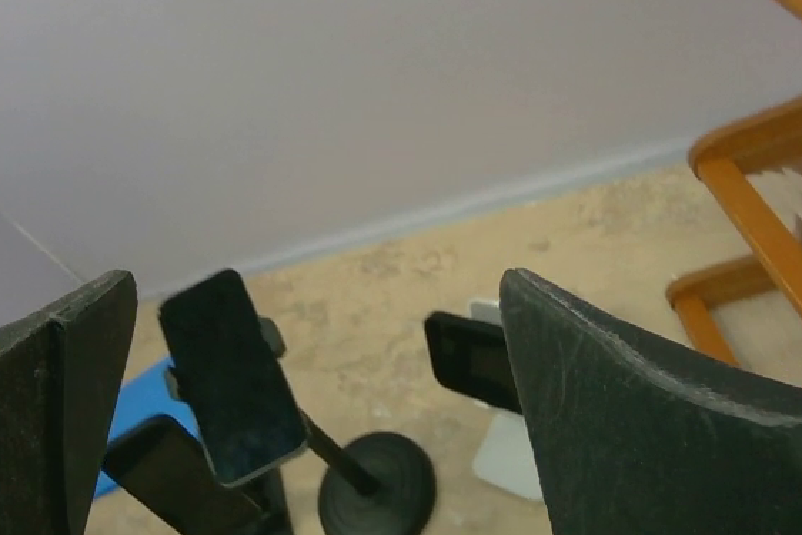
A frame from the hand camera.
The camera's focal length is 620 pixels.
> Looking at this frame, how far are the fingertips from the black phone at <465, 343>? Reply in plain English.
Approximately 14.4 inches.
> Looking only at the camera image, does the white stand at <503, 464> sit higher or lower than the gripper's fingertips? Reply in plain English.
The white stand at <503, 464> is lower in the camera image.
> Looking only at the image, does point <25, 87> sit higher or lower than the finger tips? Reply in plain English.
Point <25, 87> is higher in the image.
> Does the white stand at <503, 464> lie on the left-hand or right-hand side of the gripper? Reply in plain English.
From what I can see, right.
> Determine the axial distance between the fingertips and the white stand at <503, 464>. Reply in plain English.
3.0 inches in the pointing direction.
